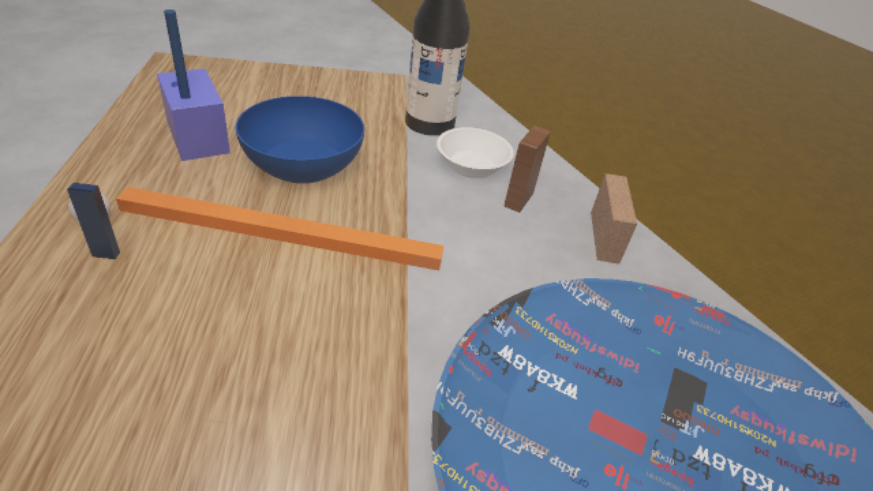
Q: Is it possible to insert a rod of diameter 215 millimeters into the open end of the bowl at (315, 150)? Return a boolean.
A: False
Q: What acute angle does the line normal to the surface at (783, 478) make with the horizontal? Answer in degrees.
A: 90 degrees.
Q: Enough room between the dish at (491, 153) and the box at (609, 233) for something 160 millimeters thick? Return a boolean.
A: False
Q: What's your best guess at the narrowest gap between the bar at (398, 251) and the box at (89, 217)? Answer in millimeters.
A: 42 millimeters.
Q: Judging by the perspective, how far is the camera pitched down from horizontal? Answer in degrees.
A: 41 degrees.
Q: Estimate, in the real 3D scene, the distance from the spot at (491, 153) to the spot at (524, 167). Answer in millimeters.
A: 90 millimeters.
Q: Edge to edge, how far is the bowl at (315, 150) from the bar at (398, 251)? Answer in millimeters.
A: 39 millimeters.
